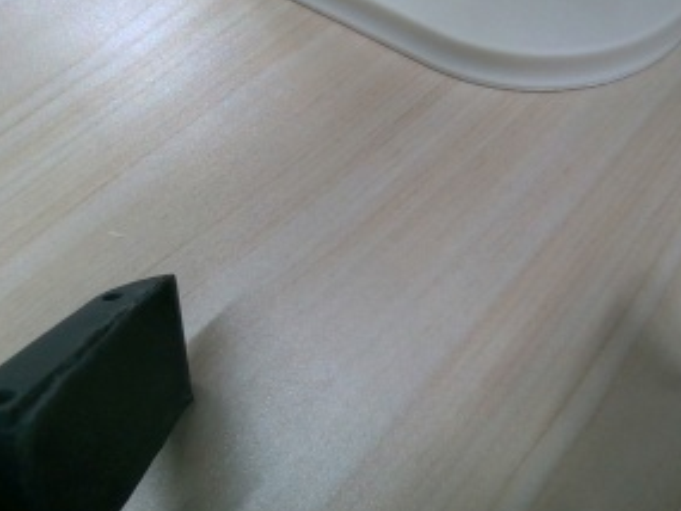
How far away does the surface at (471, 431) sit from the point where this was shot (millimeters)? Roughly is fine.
94
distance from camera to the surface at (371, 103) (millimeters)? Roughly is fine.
131
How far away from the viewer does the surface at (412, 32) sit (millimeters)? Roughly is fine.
136
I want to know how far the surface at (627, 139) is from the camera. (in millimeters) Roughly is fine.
120
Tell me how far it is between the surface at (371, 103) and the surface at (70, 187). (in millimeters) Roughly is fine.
74
